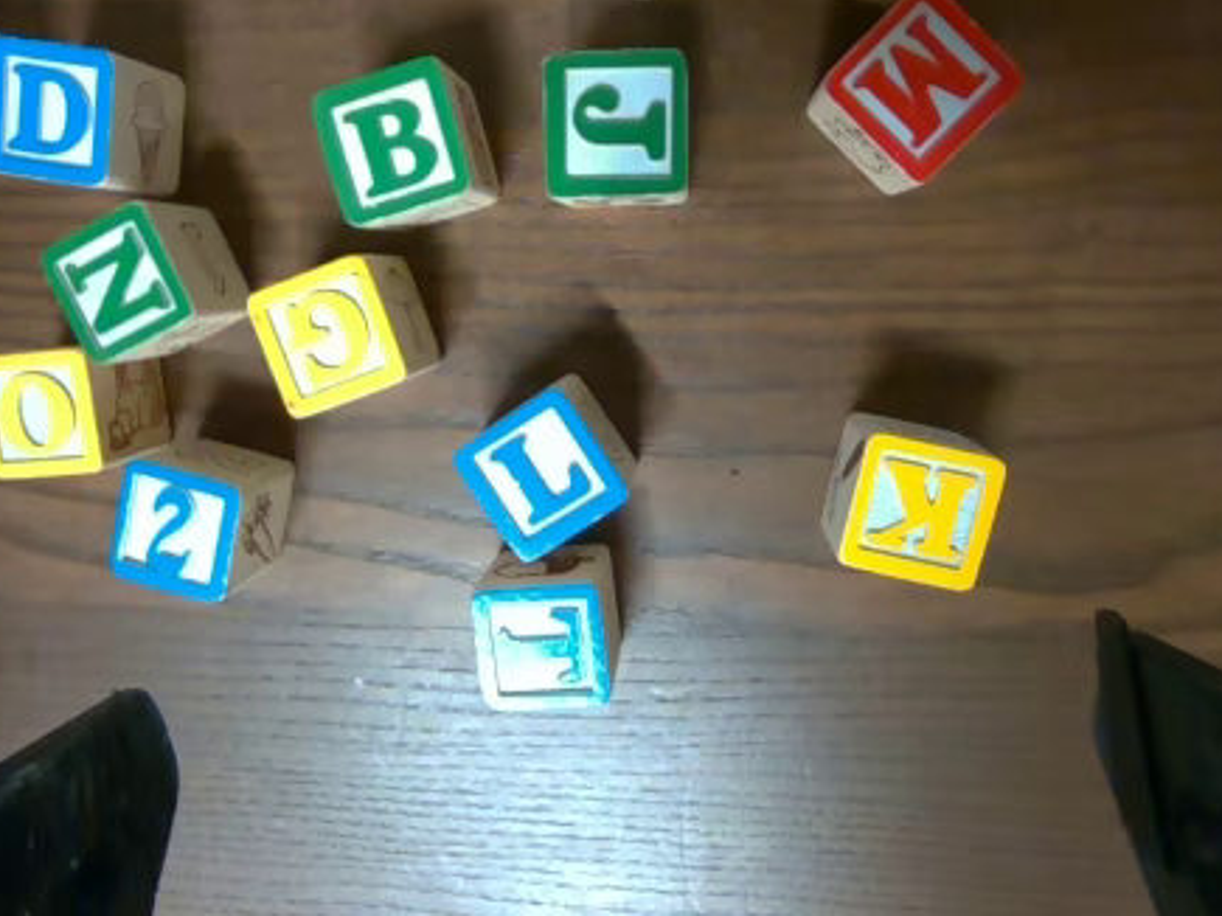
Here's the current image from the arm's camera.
Query: How wide is the yellow block located at [931, 484], for grasping purposes?
Result: 3.0 cm wide.
Query: Can you measure the yellow-framed cube located at [344, 327] to the yellow block located at [931, 484]?
Result: Roughly 13.3 cm.
